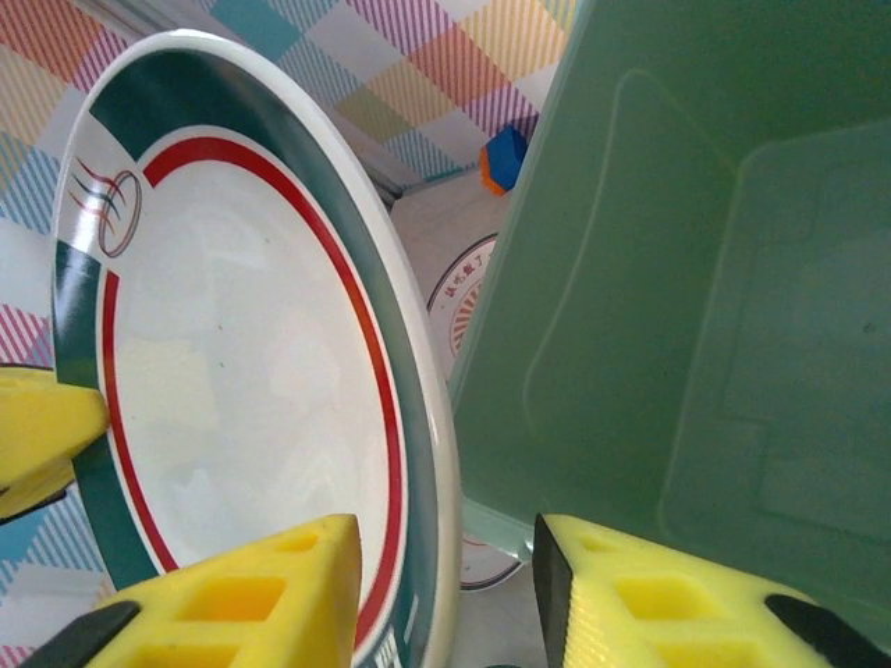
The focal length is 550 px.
Operator: Would the centre of the photo get closer to the bin seen at <673, 375> if the bin seen at <673, 375> were nudged slightly rightward?
Robot: No
Operator: Would a small pan to the right move the bin seen at <673, 375> closer to the edge of the picture?
Robot: No
Operator: For a person standing where the camera is and facing the same way, which hand, left or right, is farther from the plate seen at <240, 309>?
Robot: Right
